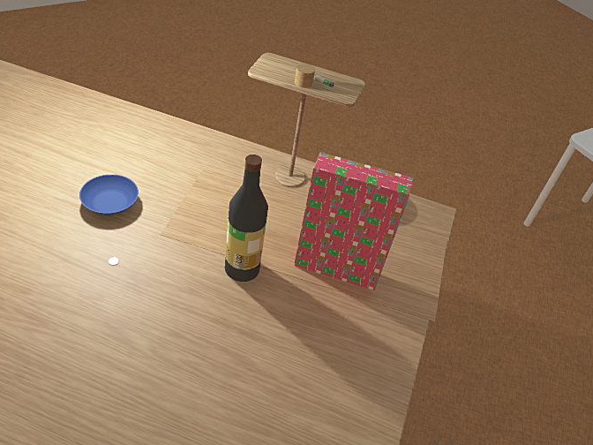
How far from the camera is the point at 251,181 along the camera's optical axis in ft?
3.505

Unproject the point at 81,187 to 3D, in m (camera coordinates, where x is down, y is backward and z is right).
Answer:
(-0.080, -1.322, -0.493)

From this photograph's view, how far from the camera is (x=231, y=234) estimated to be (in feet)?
3.779

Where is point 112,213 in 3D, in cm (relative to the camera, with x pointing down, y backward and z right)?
(-2.1, -128.2, -40.8)

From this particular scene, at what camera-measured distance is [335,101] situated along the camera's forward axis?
1243 mm

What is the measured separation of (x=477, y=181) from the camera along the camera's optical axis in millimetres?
2759

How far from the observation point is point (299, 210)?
55.65 inches

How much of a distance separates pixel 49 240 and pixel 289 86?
616mm

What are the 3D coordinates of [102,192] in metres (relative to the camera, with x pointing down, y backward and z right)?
(-0.070, -1.360, -0.456)

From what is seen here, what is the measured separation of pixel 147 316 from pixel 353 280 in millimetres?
437

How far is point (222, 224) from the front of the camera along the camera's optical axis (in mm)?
1346

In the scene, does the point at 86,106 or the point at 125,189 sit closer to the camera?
the point at 125,189

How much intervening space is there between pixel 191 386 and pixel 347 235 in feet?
1.374

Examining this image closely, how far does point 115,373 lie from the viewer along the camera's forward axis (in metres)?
1.048

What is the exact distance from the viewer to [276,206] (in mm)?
1414

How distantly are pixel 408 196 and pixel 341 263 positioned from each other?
237 millimetres

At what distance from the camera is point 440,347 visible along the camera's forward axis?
2069 mm

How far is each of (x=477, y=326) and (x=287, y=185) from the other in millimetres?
1074

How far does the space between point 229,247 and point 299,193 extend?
0.334m
